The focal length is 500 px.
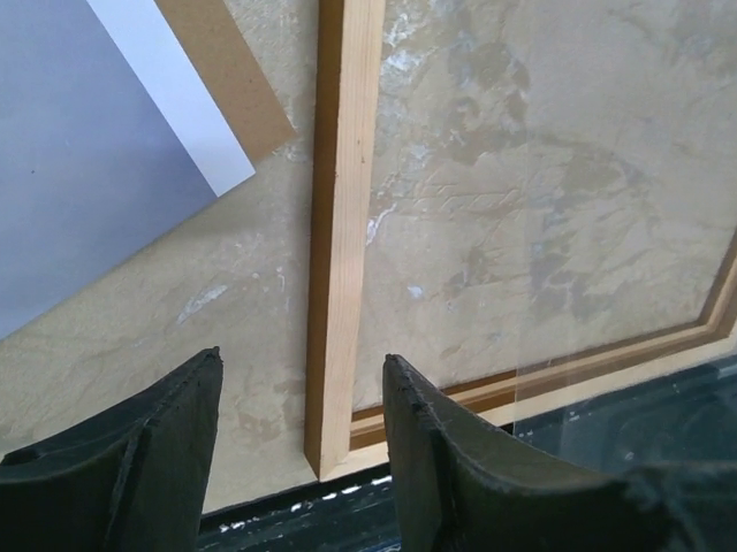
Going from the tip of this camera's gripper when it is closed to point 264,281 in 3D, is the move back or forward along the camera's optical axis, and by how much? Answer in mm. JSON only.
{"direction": "forward", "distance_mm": 54}

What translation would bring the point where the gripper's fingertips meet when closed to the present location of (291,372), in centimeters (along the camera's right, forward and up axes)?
(-1.6, 8.1, -1.9)

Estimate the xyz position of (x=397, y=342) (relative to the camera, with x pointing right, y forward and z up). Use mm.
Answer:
(14, 252, -33)

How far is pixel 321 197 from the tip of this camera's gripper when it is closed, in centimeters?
7.0

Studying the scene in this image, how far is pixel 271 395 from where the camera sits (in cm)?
22.7

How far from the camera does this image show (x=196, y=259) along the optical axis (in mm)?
183

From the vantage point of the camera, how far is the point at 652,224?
310mm

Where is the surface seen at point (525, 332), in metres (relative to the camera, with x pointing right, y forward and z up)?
(0.091, 0.297, -0.033)

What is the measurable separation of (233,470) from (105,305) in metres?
0.108

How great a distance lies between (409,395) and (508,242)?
169 mm

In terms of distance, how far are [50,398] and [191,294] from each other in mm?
66

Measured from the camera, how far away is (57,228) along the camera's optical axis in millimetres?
151

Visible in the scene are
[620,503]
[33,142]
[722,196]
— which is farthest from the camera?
[722,196]

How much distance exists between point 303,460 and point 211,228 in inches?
5.46

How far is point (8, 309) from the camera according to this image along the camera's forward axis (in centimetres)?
15.3

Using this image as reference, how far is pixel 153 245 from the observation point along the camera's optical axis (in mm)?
174

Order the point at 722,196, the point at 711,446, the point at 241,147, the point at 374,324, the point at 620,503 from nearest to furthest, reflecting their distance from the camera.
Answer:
the point at 620,503, the point at 241,147, the point at 374,324, the point at 722,196, the point at 711,446

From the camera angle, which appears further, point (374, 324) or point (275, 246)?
point (374, 324)

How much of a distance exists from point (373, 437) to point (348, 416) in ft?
0.093

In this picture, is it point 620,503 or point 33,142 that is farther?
point 33,142

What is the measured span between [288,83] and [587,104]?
0.498 ft

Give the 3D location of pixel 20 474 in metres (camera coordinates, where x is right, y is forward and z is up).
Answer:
(-0.043, 0.057, -0.024)

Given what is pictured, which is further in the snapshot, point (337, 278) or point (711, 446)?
point (711, 446)

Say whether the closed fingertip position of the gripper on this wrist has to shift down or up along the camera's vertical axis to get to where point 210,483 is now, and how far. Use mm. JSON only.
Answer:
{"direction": "down", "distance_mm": 74}

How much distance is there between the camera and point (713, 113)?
0.293 meters

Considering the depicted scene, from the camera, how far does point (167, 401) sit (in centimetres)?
9.6

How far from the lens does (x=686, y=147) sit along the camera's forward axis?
0.966ft
